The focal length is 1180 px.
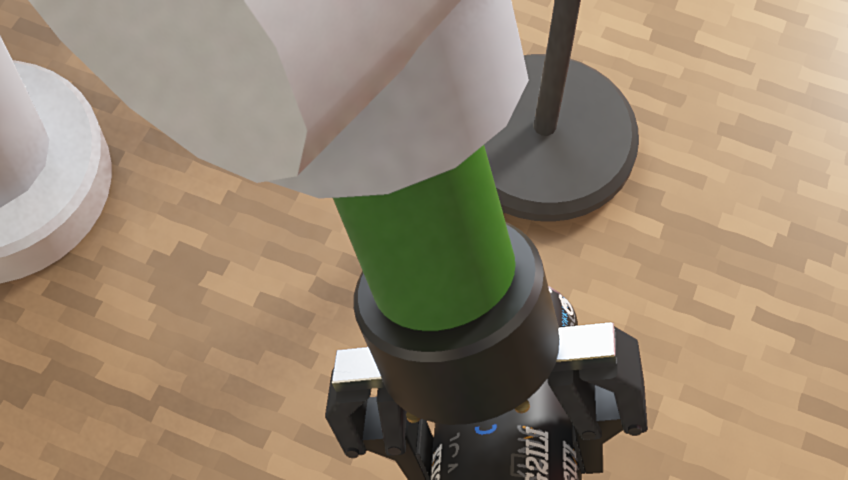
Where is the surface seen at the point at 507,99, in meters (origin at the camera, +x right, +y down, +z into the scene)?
(0.020, -0.034, 0.282)

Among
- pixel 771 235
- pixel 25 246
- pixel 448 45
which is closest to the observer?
pixel 448 45

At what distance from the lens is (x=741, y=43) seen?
0.73 meters

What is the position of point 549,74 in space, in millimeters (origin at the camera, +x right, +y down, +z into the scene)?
(67, -89, 632)

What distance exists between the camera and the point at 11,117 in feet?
1.94

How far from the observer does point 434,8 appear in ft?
0.78

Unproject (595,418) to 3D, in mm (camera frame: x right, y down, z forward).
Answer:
(56, 58, 385)

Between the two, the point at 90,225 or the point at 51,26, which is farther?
the point at 90,225

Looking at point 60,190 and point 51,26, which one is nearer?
point 51,26

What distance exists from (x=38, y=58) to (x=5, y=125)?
14.1 centimetres

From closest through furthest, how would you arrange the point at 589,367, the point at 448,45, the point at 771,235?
the point at 448,45 < the point at 589,367 < the point at 771,235

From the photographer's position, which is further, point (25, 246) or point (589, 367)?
point (25, 246)

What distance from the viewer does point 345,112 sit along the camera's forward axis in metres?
0.24

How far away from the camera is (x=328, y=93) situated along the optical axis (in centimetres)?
22.1

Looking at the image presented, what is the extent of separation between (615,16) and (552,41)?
143 millimetres

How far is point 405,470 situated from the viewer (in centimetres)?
41.5

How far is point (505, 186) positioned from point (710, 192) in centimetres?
12.2

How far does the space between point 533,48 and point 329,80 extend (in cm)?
52.3

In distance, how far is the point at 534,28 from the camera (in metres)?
0.73

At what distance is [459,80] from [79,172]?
42.4 cm

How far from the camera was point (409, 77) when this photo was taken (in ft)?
0.84

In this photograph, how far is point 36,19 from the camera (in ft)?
2.40

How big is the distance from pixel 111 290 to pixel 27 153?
0.09 metres
